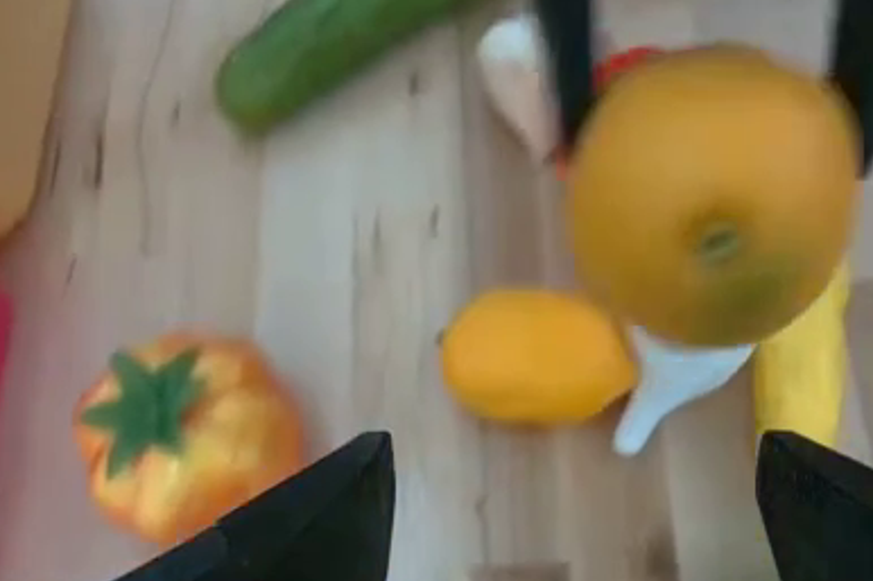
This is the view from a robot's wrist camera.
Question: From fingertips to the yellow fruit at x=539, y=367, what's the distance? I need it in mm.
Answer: 159

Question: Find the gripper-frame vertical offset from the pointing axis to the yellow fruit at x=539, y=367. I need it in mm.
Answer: down by 45

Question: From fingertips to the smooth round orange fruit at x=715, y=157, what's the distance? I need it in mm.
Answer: 53

